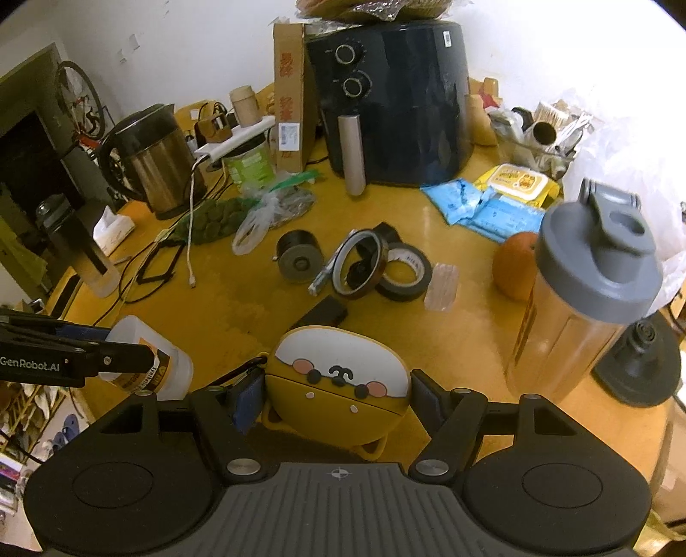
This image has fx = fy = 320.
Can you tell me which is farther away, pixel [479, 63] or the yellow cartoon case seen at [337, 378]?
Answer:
pixel [479, 63]
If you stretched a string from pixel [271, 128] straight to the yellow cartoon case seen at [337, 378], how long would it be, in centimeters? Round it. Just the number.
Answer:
60
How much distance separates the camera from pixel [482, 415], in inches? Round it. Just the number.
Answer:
3
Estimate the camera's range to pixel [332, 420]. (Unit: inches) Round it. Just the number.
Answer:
5
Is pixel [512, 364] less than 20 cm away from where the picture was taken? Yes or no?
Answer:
No.
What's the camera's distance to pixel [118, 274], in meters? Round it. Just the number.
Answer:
0.54
